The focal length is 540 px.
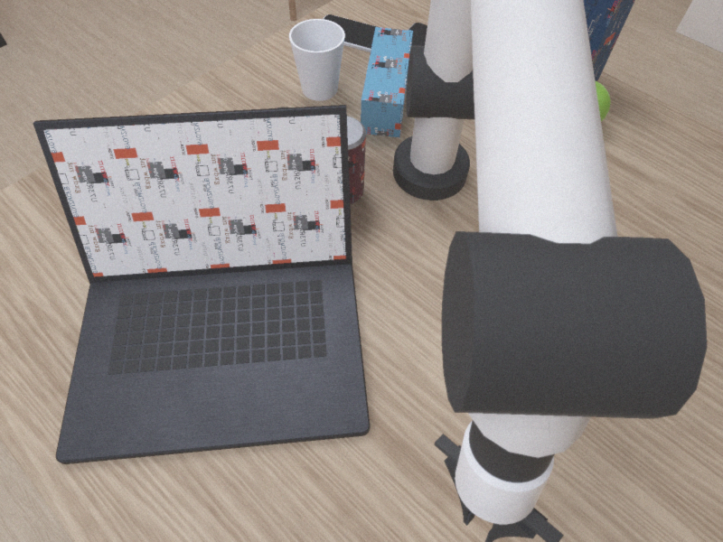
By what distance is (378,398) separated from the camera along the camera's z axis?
651 mm

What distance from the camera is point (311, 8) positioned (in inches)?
95.11

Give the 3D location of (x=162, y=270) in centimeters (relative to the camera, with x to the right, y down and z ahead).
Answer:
(-26.5, -0.1, 71.7)

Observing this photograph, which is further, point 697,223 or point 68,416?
point 697,223

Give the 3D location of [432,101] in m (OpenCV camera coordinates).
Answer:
(0.089, -0.213, 0.679)

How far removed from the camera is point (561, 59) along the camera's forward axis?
286 millimetres

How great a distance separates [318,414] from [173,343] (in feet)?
0.671

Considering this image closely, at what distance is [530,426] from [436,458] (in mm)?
369

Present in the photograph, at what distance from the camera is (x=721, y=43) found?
2.278 metres

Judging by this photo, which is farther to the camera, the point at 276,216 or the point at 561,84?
the point at 276,216

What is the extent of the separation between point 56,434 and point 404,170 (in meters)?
0.567

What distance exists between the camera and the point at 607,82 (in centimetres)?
98.1

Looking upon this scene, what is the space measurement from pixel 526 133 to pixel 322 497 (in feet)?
1.528

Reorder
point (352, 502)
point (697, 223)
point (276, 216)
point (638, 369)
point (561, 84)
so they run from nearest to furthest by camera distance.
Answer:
point (638, 369), point (561, 84), point (352, 502), point (276, 216), point (697, 223)

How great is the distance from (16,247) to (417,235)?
56.7cm

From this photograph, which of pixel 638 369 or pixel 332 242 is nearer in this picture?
pixel 638 369

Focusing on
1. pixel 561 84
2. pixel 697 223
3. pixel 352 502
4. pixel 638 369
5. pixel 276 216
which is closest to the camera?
pixel 638 369

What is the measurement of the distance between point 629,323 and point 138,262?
631mm

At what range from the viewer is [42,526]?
1.262 m

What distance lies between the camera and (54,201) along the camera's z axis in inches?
31.69

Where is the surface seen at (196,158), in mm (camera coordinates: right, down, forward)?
(-196, -134, 641)

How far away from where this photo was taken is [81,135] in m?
0.613

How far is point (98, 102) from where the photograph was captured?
2.053 meters
